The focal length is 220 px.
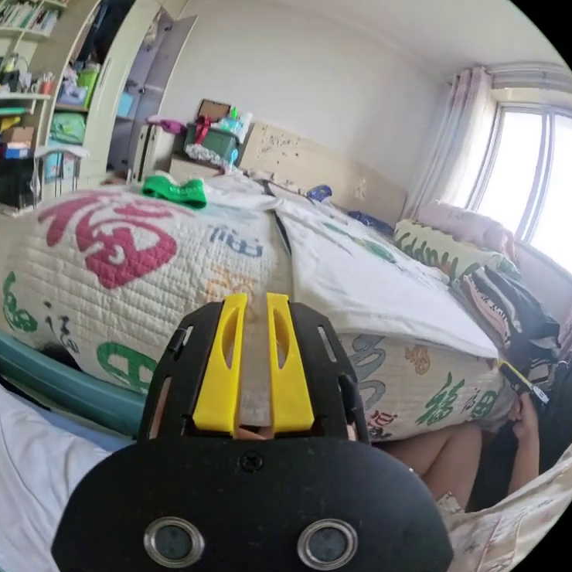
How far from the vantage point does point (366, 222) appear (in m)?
2.934

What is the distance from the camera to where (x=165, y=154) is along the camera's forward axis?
233.0cm

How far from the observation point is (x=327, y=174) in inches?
123.51

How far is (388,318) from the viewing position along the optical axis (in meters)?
0.394

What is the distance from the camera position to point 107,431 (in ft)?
1.230

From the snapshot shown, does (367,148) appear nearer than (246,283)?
No

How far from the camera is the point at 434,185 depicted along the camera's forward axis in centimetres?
266.8

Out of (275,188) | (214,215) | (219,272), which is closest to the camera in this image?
(219,272)

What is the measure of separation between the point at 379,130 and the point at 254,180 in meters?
2.352

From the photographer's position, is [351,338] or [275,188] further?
[275,188]

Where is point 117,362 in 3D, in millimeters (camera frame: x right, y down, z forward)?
(-273, 127, 273)

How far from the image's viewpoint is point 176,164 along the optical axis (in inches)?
85.20

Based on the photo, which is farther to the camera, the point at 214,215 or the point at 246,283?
the point at 214,215

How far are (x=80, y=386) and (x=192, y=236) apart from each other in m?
0.459

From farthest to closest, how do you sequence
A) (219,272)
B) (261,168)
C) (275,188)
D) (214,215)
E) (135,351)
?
(261,168), (275,188), (214,215), (219,272), (135,351)

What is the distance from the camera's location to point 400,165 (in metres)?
3.151

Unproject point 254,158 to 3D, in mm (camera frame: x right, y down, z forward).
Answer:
(-418, -1889, 2867)

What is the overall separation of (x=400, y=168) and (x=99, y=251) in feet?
13.720

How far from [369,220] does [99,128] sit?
3943 millimetres

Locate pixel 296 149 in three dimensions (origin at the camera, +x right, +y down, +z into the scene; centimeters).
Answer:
(20.5, -205.5, 292.9)

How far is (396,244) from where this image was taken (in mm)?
2247

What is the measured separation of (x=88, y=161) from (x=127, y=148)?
92.2 centimetres

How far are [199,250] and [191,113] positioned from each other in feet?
11.256
